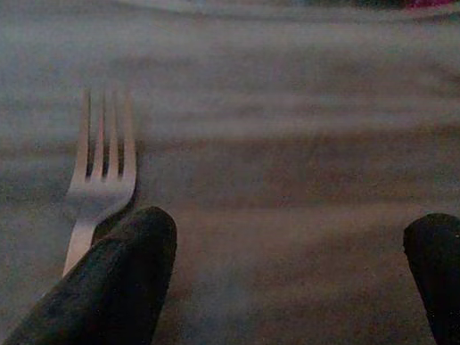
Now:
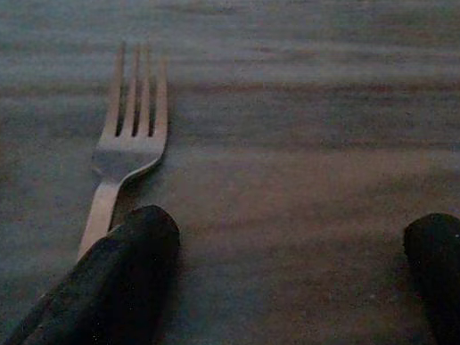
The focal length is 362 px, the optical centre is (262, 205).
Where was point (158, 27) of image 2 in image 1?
[108, 84]
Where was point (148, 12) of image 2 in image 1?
[99, 68]
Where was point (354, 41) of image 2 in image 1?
[307, 94]
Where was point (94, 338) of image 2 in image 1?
on the gripper
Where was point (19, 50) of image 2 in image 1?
out of view
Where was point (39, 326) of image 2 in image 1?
on the gripper
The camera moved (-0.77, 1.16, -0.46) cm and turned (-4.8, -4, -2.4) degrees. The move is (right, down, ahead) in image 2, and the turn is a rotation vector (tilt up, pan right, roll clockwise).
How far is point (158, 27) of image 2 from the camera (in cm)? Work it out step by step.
In image 1: (108, 84)
Lens distortion: small
Without the rotation = (108, 84) rotated by (4.8, 4, 2.4) degrees = (138, 47)
Parallax in x = 138 - 158 = -20 px
Pixels from centre = 138 - 262 = -124 px
Depth = (focal length · move right - pixels from centre · move ahead) / parallax = (362 · (-0.77) - (-124) · (-0.46)) / (-20) = (-278.74 - 57.04) / (-20) = -335.78 / (-20) = 16.8 cm
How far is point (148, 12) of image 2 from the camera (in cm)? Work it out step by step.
In image 1: (99, 68)
Lens distortion: small
Without the rotation = (99, 68) rotated by (4.8, 4, 2.4) degrees = (130, 30)
Parallax in x = 130 - 148 = -18 px
Pixels from centre = 130 - 262 = -132 px
Depth = (focal length · move right - pixels from centre · move ahead) / parallax = (362 · (-0.77) - (-132) · (-0.46)) / (-18) = (-278.74 - 60.72) / (-18) = -339.46 / (-18) = 18.9 cm
